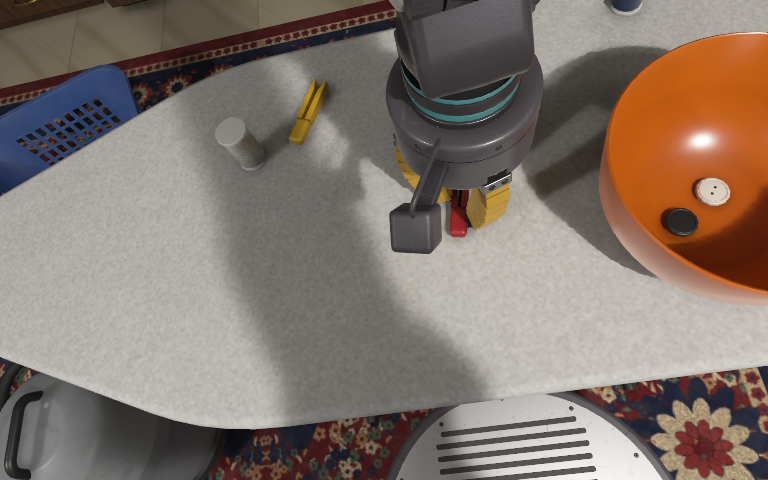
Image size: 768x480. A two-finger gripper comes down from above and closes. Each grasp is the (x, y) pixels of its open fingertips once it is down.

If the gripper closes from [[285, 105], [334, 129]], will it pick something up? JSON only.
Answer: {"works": true}

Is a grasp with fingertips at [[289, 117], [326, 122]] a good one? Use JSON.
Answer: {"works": true}

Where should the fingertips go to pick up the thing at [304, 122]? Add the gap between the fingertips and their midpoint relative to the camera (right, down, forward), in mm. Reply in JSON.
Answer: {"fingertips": [[293, 111], [326, 118]], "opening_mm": 37, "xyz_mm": [-74, -125, 464]}

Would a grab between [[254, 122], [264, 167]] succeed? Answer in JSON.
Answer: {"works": true}

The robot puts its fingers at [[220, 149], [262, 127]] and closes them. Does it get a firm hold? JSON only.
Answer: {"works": true}

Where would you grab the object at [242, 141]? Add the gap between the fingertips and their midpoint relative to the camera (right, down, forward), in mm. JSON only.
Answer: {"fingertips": [[224, 166], [266, 132]], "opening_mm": 51, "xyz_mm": [-131, -86, 442]}

